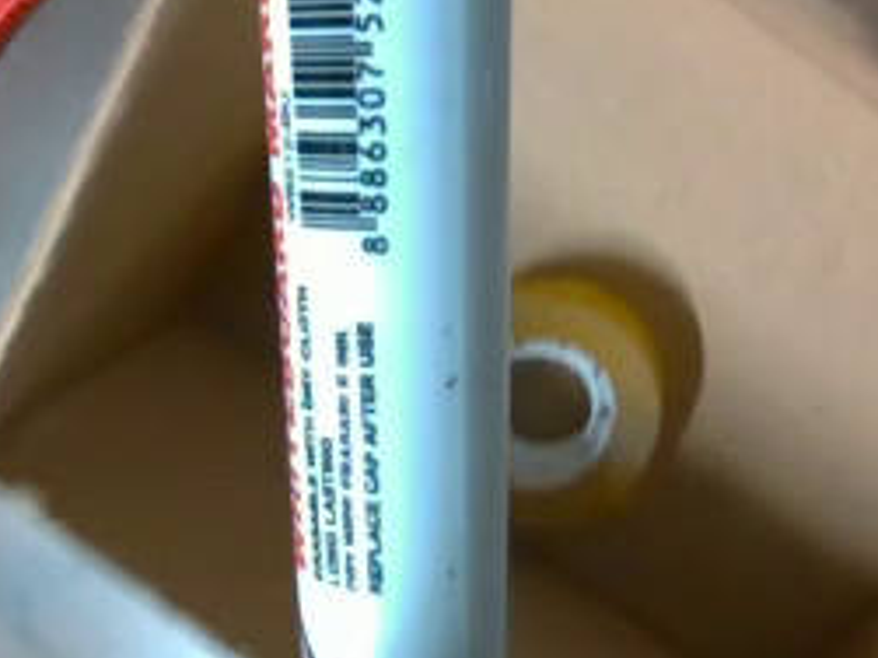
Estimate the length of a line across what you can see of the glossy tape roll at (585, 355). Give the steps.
Actual size: about 5.5 cm
Edges: (587, 281), (587, 516)
Size in the image = 516 - 281 = 235 px
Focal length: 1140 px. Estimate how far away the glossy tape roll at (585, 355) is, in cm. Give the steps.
Depth = focal length * actual size / size in the image = 1140 * 5.5 / 235 = 26.7 cm
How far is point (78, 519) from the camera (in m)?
0.207
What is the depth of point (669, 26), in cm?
23.7
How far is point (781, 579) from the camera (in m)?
0.280
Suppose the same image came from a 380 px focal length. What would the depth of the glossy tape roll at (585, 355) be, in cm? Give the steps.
Depth = focal length * actual size / size in the image = 380 * 5.5 / 235 = 8.9 cm
